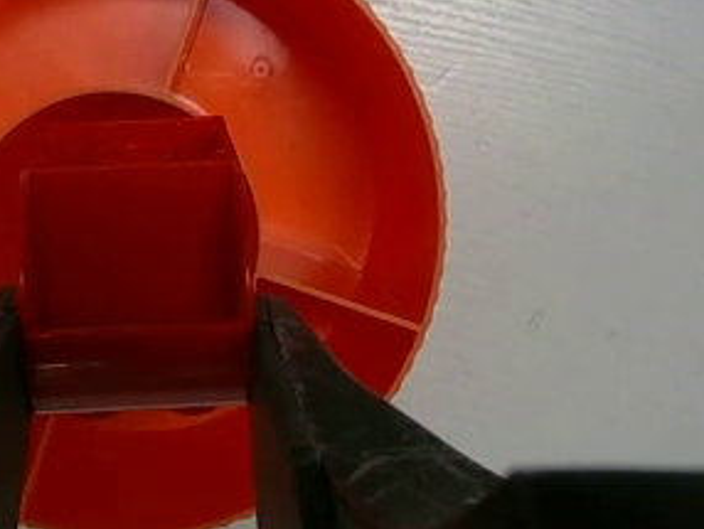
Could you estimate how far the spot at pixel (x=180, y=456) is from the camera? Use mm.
The spot at pixel (x=180, y=456) lies at roughly 255mm from the camera.
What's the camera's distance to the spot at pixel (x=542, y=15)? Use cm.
In camera coordinates, the spot at pixel (x=542, y=15) has a depth of 31.9cm.
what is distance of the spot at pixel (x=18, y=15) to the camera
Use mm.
In this image, the depth of the spot at pixel (x=18, y=15) is roughly 269mm.
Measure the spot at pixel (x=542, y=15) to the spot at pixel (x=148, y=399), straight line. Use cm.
The spot at pixel (x=542, y=15) and the spot at pixel (x=148, y=399) sit about 22.5cm from each other.
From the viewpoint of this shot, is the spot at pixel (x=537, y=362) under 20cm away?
No
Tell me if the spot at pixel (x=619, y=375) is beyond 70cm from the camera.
No
